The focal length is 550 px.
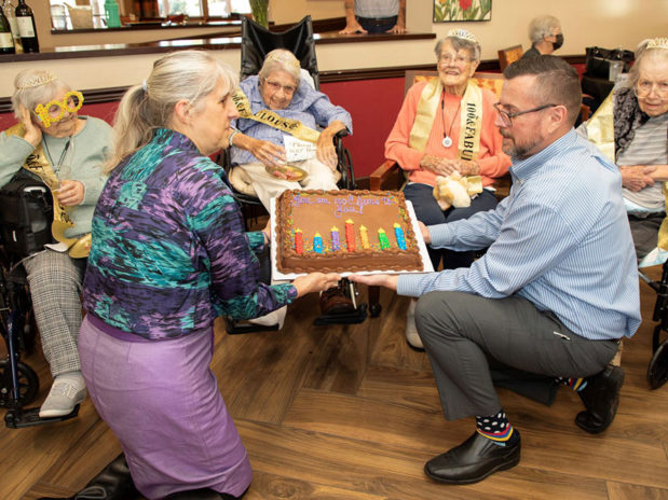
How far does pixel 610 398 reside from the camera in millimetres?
1758

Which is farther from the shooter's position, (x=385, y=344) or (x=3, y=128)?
(x=3, y=128)

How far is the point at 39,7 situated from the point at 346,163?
4047 mm

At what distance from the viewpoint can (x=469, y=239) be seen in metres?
2.04

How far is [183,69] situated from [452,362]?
110 centimetres

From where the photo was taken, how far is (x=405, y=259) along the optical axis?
5.75 ft

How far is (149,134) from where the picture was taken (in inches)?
54.4

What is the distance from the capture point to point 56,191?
2.02 m

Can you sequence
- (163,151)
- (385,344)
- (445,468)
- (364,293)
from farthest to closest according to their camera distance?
(364,293), (385,344), (445,468), (163,151)

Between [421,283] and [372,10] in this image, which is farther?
[372,10]

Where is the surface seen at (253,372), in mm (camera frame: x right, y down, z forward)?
(-326, 494, 2217)

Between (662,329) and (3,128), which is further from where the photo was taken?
(3,128)

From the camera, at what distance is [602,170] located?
152cm

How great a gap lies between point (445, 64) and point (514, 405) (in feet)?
5.17

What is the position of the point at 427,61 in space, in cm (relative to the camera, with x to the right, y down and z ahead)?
(72, -144, 418)

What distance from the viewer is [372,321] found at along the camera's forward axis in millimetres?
2564

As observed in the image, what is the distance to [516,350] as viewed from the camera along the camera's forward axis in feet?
5.28

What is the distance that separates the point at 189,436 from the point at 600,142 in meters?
2.01

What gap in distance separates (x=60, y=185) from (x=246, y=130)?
941 mm

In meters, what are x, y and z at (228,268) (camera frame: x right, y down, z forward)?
(-0.26, 0.05, 1.38)

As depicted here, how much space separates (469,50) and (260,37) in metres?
1.13

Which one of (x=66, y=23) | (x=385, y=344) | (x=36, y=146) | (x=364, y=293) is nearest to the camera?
(x=36, y=146)

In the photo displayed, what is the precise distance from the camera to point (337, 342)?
2.41 metres
